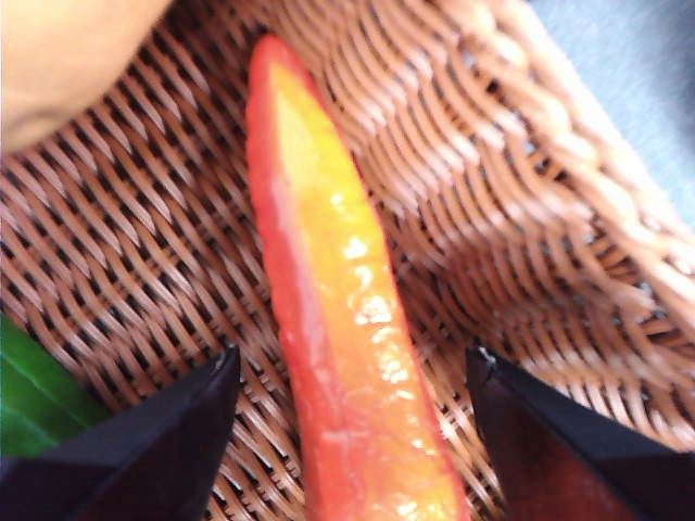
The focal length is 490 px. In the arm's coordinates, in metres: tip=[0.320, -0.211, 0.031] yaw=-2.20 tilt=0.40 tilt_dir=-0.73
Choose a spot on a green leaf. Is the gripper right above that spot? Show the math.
Green leaf: pixel (34, 392)
Spot straight below the gripper: (353, 353)
Offset right in the image ≈ -0.074 m
Offset up in the image ≈ -0.003 m
Image right, in the arm's axes = (cos(yaw), sin(yaw)) = (cos(-2.20), sin(-2.20)) = (-0.589, -0.808)
Image up, in the arm's axes = (-sin(yaw), cos(yaw)) = (0.808, -0.589)
Move = offset right × image right + offset up × image up = -0.074 × (-0.589, -0.808) + (-0.003) × (0.808, -0.589) = (0.041, 0.062) m
Goal = tip + move = (0.320, -0.211) + (0.041, 0.062) = (0.361, -0.149) m
Length of the move = √(0.041² + 0.062²) = 0.074 m
Lined up (within 0.02 m)? 0.074 ≥ 0.02, so no
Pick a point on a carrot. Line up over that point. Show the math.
Carrot: pixel (336, 326)
Spot straight below the gripper: (353, 353)
Offset right in the image ≈ -0.005 m
Offset up in the image ≈ 0.011 m
Image right, in the arm's axes = (cos(yaw), sin(yaw)) = (cos(-2.20), sin(-2.20)) = (-0.589, -0.808)
Image up, in the arm's axes = (-sin(yaw), cos(yaw)) = (0.808, -0.589)
Move = offset right × image right + offset up × image up = -0.005 × (-0.589, -0.808) + 0.011 × (0.808, -0.589) = (0.012, -0.002) m
Goal = tip + move = (0.320, -0.211) + (0.012, -0.002) = (0.332, -0.213) m
Length of the move = √(0.012² + (-0.002)²) = 0.012 m
Lined up before moving (within 0.02 m)? 0.012 < 0.02, so yes
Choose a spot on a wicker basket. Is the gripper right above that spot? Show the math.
Wicker basket: pixel (543, 217)
Spot straight below the gripper: (353, 353)
Offset right in the image ≈ 0.040 m
Offset up in the image ≈ 0.035 m
Image right, in the arm's axes = (cos(yaw), sin(yaw)) = (cos(-2.20), sin(-2.20)) = (-0.589, -0.808)
Image up, in the arm's axes = (-sin(yaw), cos(yaw)) = (0.808, -0.589)
Move = offset right × image right + offset up × image up = 0.040 × (-0.589, -0.808) + 0.035 × (0.808, -0.589) = (0.005, -0.053) m
Goal = tip + move = (0.320, -0.211) + (0.005, -0.053) = (0.325, -0.264) m
Length of the move = √(0.005² + (-0.053)²) = 0.053 m
Lined up (within 0.02 m)? 0.053 ≥ 0.02, so no
